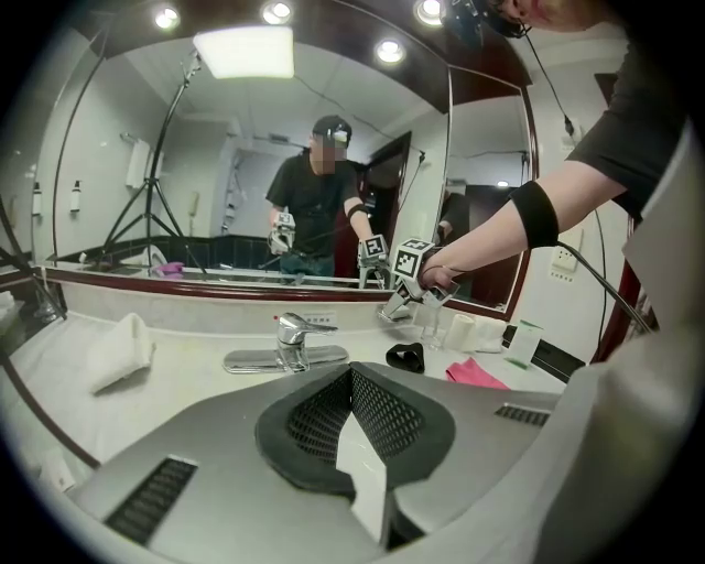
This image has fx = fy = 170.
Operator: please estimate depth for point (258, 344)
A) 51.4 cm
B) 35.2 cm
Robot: B) 35.2 cm
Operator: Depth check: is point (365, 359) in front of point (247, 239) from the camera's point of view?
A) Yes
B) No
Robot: A) Yes
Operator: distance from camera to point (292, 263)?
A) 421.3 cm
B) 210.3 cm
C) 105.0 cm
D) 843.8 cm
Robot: C) 105.0 cm
